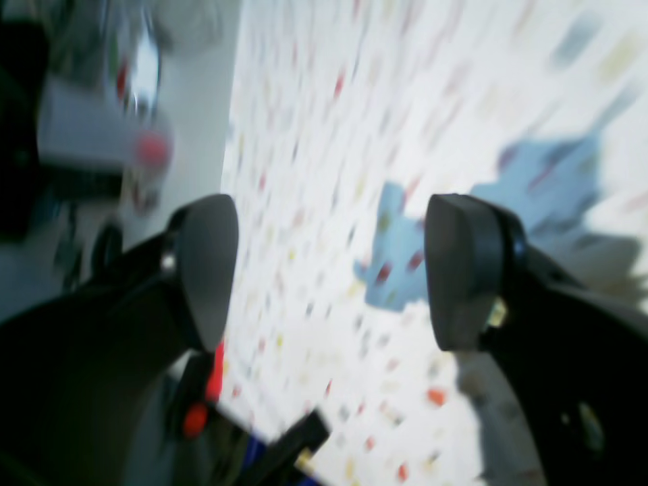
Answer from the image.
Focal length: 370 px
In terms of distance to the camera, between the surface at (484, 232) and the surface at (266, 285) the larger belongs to the surface at (266, 285).
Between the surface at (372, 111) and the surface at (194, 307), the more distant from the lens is the surface at (372, 111).
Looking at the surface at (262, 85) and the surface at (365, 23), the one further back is the surface at (262, 85).
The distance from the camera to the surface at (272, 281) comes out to 0.343 m.
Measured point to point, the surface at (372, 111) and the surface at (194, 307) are 0.226 m apart.
